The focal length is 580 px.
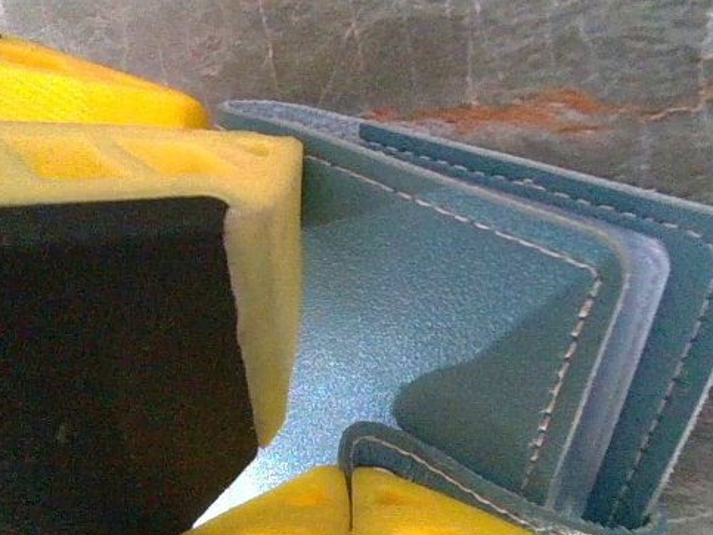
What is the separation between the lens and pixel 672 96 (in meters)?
0.068

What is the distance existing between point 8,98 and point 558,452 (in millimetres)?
91

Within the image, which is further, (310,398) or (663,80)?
(310,398)

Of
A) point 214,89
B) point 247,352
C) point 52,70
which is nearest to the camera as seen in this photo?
point 247,352

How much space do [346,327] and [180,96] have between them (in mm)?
51

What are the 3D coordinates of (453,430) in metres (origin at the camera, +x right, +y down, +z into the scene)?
(0.014, 0.024, 0.083)

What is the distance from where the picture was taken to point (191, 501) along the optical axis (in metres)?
0.066

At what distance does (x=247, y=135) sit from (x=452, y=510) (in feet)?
0.186

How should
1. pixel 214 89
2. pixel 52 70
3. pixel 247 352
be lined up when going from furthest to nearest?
pixel 214 89
pixel 52 70
pixel 247 352

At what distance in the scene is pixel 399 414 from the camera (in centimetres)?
8.9

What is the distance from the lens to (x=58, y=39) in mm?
143

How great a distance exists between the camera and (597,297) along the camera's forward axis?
6.5 cm

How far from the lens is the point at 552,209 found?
0.071 meters

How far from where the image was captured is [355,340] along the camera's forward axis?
0.302ft

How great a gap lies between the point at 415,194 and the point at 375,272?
0.046 feet

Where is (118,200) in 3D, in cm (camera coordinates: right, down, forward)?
(-2.0, -0.6, 4.8)

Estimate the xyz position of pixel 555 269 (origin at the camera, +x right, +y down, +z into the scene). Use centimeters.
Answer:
(2.3, 0.0, 6.7)

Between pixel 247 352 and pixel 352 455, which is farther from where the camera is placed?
pixel 352 455

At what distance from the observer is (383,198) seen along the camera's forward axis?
8.1 centimetres

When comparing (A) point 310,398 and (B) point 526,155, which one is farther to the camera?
(A) point 310,398

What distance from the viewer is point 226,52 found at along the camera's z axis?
10.9 centimetres

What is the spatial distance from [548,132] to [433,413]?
0.140ft

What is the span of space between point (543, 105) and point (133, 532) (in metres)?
0.072
